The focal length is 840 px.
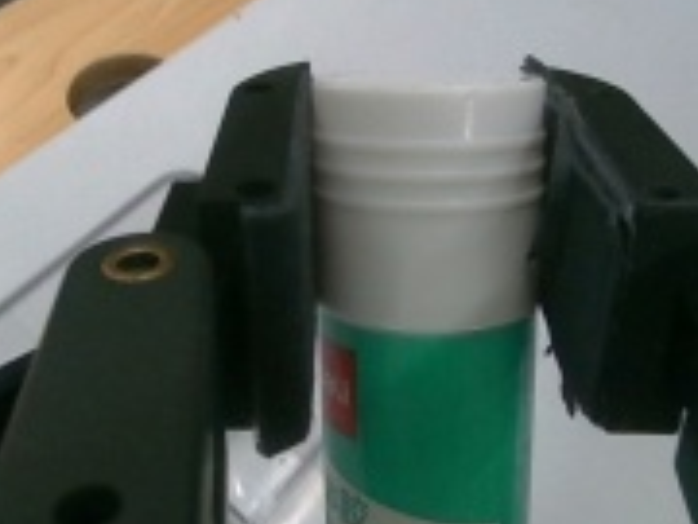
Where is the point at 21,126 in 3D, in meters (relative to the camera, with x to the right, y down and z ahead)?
(-0.135, -0.056, 0.347)

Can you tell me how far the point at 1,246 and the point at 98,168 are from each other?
0.045 m

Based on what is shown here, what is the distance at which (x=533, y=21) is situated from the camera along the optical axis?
0.373 m

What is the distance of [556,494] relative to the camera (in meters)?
0.249

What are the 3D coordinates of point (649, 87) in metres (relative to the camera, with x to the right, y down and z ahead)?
(0.128, -0.075, 0.353)

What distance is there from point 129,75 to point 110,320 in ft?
1.053

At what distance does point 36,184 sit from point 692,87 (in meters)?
0.270

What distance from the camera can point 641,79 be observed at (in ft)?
1.169

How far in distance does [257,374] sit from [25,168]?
0.844ft

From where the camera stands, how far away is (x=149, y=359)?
0.066 m

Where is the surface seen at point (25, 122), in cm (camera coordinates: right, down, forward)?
(-13.4, -5.8, 34.8)

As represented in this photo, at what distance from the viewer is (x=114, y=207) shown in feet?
0.995

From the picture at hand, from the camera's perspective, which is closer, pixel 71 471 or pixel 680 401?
pixel 71 471

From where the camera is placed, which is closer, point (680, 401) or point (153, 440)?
point (153, 440)

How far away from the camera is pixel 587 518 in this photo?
0.806 feet

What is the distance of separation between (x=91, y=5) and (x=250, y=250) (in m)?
0.354

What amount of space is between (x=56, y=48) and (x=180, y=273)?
0.334 metres

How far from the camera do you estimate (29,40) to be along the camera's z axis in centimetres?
37.6

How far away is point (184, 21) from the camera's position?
1.280 feet

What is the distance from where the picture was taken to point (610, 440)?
10.22 inches
